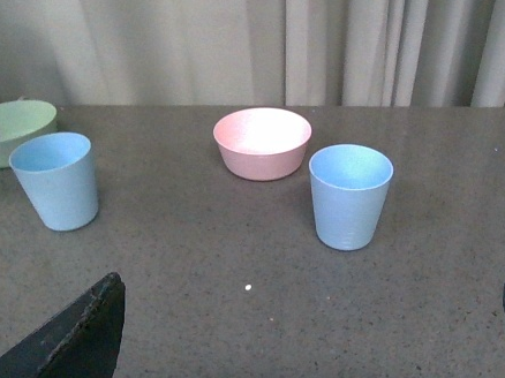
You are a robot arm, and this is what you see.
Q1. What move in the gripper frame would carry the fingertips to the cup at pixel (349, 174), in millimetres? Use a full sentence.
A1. The gripper should go 66 millimetres right, 157 millimetres down and 328 millimetres forward.

